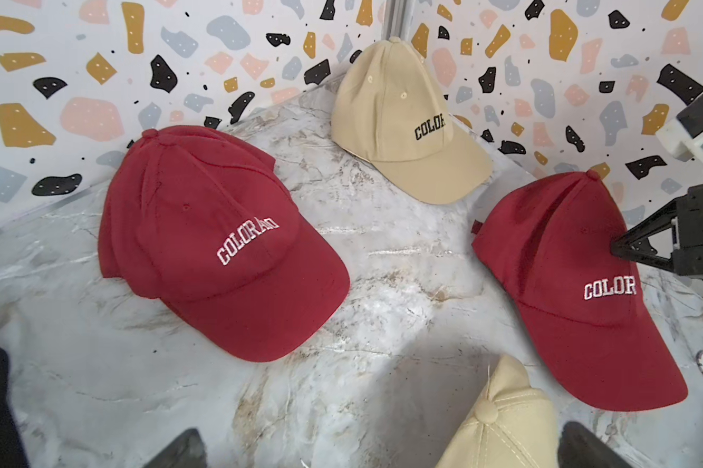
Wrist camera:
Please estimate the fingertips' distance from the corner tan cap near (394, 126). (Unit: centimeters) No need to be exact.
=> 45
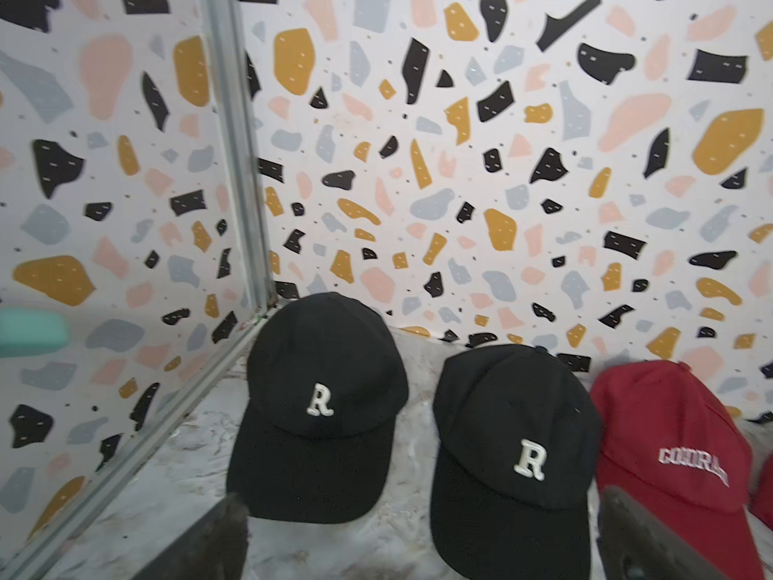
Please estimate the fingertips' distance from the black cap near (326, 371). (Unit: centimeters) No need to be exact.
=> 29
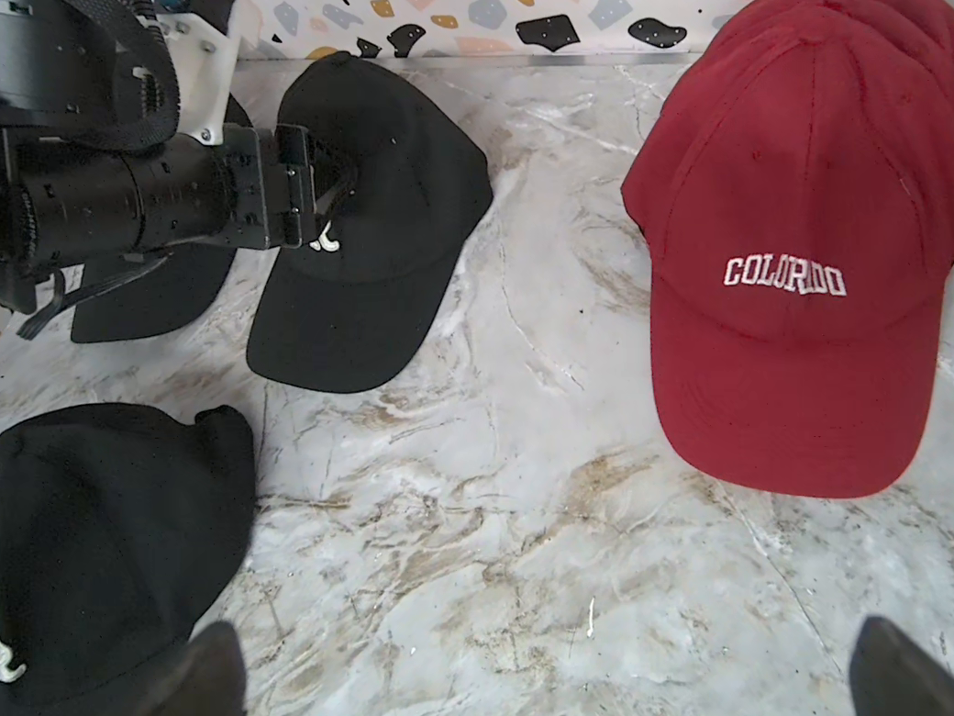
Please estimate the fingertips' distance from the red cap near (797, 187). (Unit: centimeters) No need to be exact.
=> 29
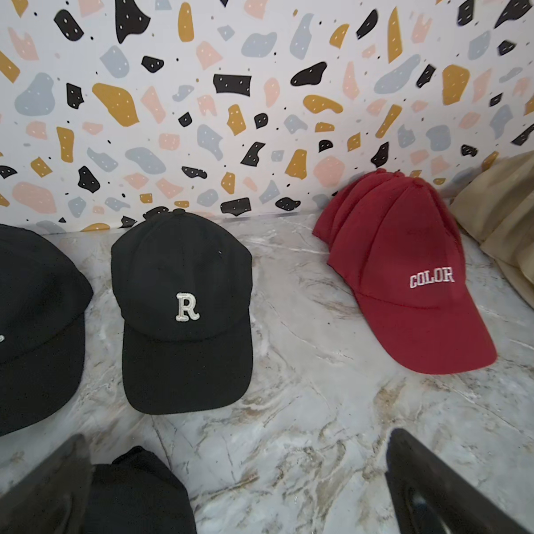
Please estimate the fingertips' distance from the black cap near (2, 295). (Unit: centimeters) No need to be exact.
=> 35
